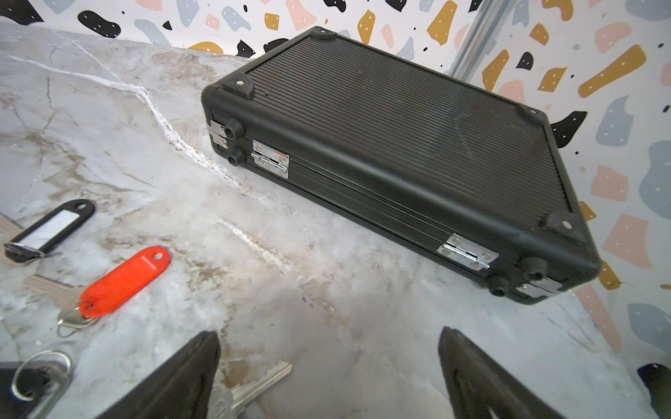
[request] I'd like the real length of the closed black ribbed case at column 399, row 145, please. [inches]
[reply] 11.1
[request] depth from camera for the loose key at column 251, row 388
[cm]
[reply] 12.8
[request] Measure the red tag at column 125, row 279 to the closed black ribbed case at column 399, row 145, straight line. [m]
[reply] 0.202
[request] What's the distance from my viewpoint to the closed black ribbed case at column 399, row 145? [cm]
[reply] 17.8
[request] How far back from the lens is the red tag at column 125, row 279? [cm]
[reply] 14.6
